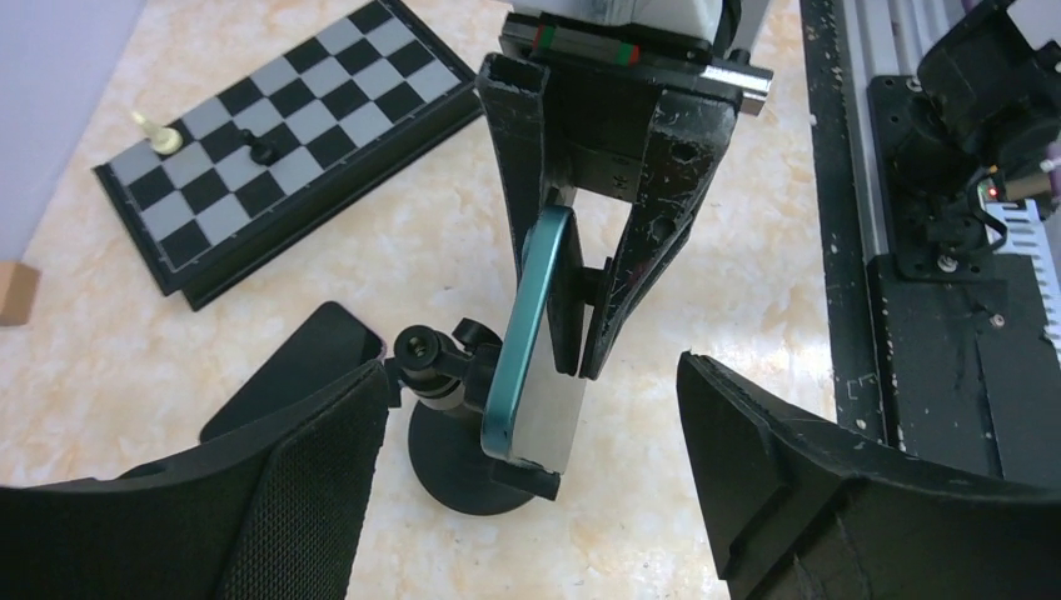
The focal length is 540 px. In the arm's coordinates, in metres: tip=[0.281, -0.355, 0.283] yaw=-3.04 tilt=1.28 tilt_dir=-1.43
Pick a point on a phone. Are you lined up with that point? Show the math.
Phone: at (532, 350)
Spot straight below the gripper: (582, 469)
Offset right in the image ~ -0.001 m
Offset up in the image ~ 0.001 m
Image right, in the arm's axes = (cos(yaw), sin(yaw)) = (cos(-3.04), sin(-3.04)) = (-0.995, -0.101)
Image up, in the arm's axes = (-sin(yaw), cos(yaw)) = (0.101, -0.995)
Move = offset right * image right + offset up * image up = -0.001 * (-0.995, -0.101) + 0.001 * (0.101, -0.995) = (0.001, -0.001) m
Target = tip + move = (0.281, -0.355) + (0.001, -0.001) = (0.282, -0.356) m
Length of the move = sqrt(0.001**2 + (-0.001)**2) = 0.001 m
Lined up (within 0.02 m)? 0.001 < 0.02, so yes
